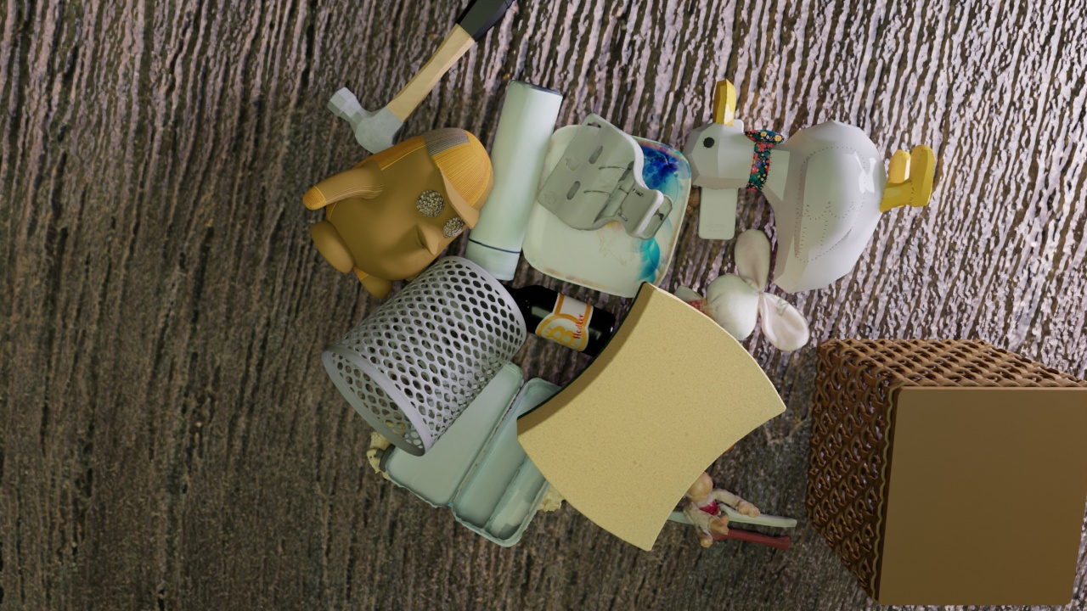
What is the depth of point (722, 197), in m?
0.955
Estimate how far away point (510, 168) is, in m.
0.894
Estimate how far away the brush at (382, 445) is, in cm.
99.6
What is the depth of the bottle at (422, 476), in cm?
94.8
